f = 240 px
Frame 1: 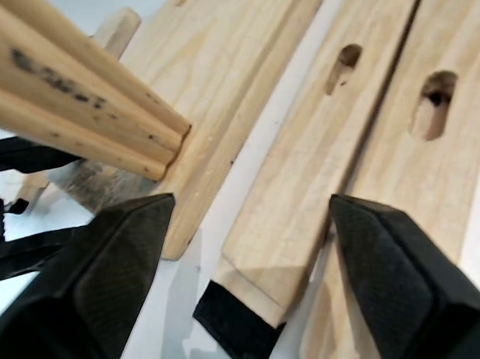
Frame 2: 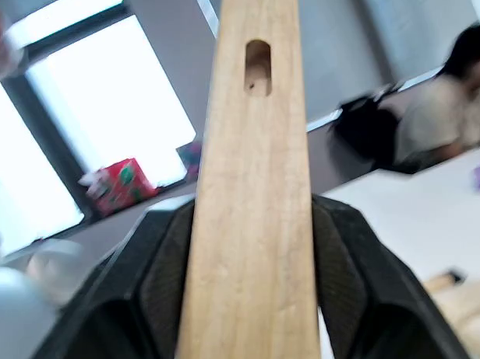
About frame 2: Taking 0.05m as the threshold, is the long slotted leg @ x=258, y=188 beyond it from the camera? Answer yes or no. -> yes
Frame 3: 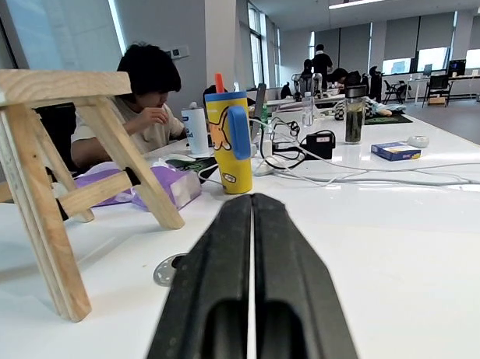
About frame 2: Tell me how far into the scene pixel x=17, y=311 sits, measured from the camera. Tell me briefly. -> 0.173m from the camera.
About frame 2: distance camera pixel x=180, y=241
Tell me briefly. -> About 0.070m.
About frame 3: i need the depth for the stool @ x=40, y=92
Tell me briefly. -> Approximately 0.210m.
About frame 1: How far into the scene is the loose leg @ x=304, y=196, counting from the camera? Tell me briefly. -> Roughly 0.107m from the viewpoint.
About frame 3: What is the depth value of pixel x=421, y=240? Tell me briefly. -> Estimated at 0.300m.
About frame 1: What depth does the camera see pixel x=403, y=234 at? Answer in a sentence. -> That's 0.059m.
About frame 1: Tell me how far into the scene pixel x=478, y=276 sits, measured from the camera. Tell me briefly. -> Estimated at 0.078m.
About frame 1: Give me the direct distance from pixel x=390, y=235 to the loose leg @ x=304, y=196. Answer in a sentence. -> The distance is about 0.049m.
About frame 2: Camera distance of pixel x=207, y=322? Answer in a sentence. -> The camera is 0.064m from pixel x=207, y=322.
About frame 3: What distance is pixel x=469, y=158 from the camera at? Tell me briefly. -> Looks like 0.550m.
